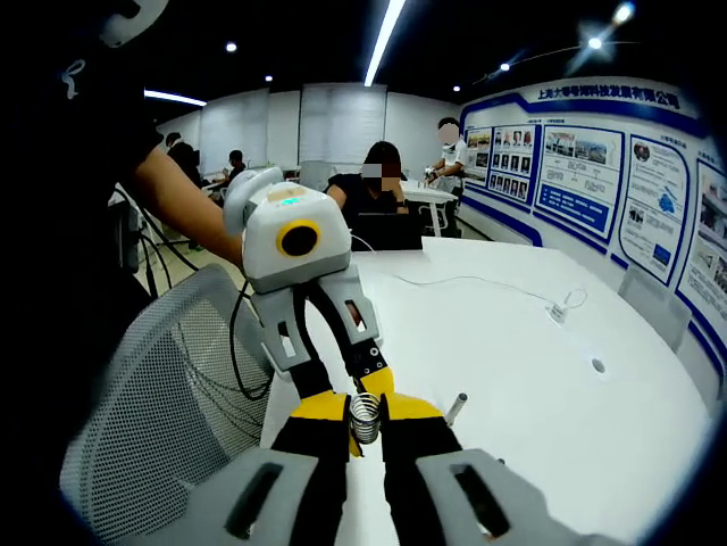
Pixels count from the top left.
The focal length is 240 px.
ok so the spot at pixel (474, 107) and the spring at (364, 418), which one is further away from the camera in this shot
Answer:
the spot at pixel (474, 107)
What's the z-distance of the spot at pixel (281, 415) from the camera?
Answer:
0.24 metres
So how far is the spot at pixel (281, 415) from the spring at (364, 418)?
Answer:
0.20 metres
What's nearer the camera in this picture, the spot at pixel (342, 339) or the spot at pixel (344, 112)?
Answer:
the spot at pixel (342, 339)
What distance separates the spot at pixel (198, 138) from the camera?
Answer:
3.43 metres
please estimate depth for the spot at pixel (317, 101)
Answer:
3.57 metres
